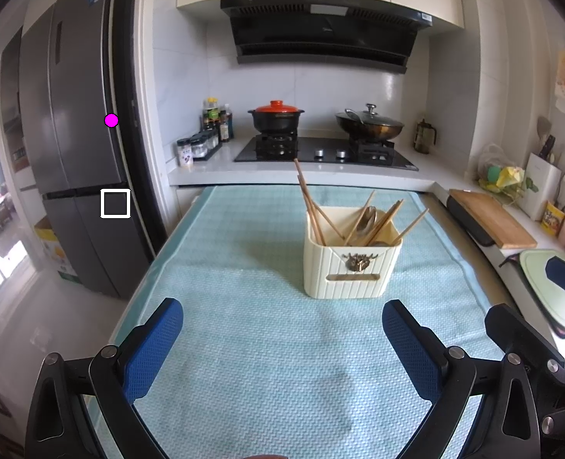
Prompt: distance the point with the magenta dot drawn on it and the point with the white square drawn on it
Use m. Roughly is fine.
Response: 0.37

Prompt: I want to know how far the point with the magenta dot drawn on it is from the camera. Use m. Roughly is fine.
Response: 0.65

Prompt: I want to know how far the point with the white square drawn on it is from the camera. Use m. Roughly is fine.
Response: 0.85

